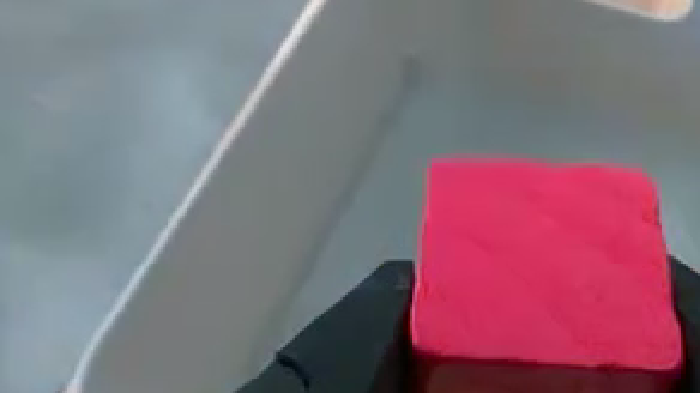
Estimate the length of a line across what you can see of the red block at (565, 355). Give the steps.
True size ≈ 2.8 cm
Endpoints: (415, 355), (682, 355)
Size in pixels = 682 - 415 = 267 px
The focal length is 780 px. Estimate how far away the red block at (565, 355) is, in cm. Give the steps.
Depth = focal length * true size / size in pixels = 780 * 2.8 / 267 = 8.2 cm
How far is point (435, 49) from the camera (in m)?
0.288
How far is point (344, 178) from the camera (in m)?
0.265
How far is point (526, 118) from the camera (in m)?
0.290
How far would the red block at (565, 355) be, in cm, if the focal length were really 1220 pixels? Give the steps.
Depth = focal length * true size / size in pixels = 1220 * 2.8 / 267 = 12.8 cm
